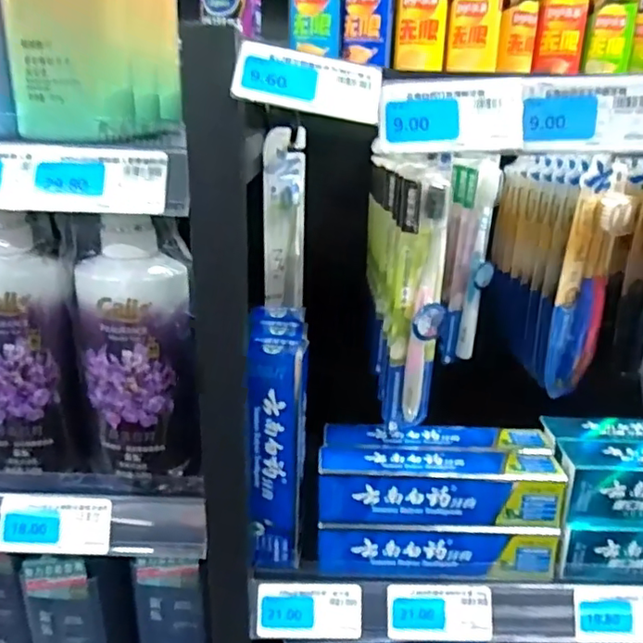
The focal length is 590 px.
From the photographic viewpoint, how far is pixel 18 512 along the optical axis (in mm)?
434

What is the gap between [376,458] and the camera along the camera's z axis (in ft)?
1.497

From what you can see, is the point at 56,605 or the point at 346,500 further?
the point at 56,605

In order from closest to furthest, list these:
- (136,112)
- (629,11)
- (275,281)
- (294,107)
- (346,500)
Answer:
(294,107)
(136,112)
(346,500)
(275,281)
(629,11)

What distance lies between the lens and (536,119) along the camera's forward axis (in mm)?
342

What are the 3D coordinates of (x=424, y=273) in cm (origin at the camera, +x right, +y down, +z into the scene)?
(7.4, -3.4, 42.4)

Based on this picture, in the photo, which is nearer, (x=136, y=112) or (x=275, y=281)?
(x=136, y=112)

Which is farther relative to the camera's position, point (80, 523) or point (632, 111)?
point (80, 523)

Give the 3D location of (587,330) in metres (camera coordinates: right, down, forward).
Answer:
(0.249, 0.008, 0.552)

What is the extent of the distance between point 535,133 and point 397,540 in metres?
0.308

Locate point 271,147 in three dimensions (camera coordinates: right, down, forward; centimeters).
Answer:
(-4.9, -16.7, 56.9)

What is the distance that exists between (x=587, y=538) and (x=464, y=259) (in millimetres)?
262

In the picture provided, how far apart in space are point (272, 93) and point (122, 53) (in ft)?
0.408

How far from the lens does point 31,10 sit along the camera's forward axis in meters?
0.339

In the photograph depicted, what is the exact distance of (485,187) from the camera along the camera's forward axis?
0.546 meters

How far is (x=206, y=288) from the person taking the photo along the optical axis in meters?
0.372

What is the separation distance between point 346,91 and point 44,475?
34.4 cm

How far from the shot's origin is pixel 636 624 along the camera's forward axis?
0.459 metres

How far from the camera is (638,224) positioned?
1.680 ft

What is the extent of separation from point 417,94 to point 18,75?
0.765 feet

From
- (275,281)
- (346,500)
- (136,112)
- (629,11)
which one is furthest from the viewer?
(629,11)

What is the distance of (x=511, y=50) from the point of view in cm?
82.7

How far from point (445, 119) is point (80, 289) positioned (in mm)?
259
